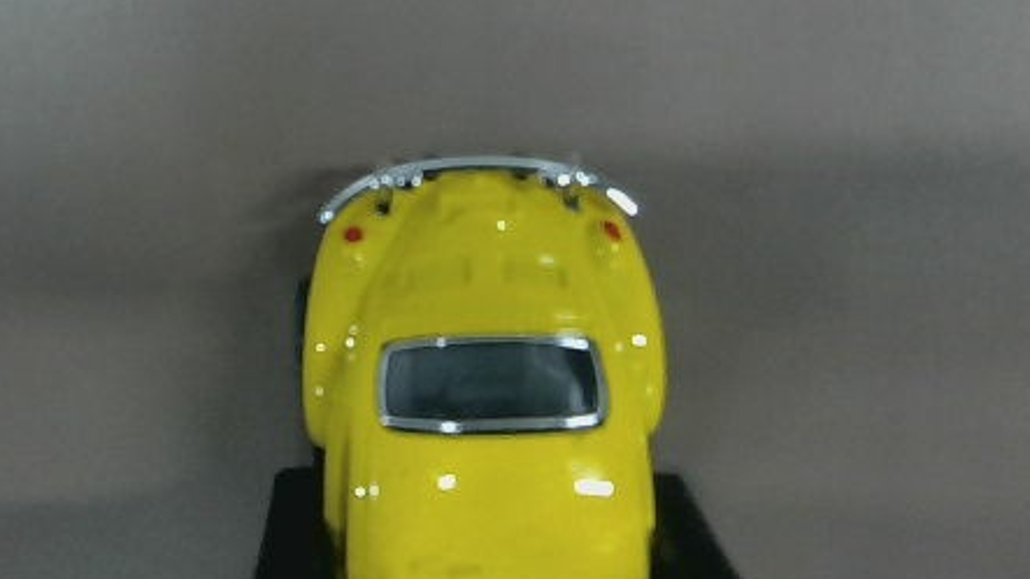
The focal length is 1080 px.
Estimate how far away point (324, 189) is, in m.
0.155
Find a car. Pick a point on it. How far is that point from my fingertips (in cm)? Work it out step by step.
Where the fingertips would meet: at (475, 536), depth ~ 16.0 cm
Car: at (480, 429), depth ~ 12.3 cm
Ahead = object depth - fingertip depth = 12.3 - 16.0 = -3.7 cm
Right of the fingertips ~ -0.2 cm
Down from the fingertips ~ -2.6 cm
Straight-line distance = sqrt(ahead**2 + right**2 + down**2) = sqrt((-3.7)**2 + (-0.2)**2 + (-2.6)**2) = 4.5 cm
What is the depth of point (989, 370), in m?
0.153
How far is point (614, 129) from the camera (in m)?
0.151
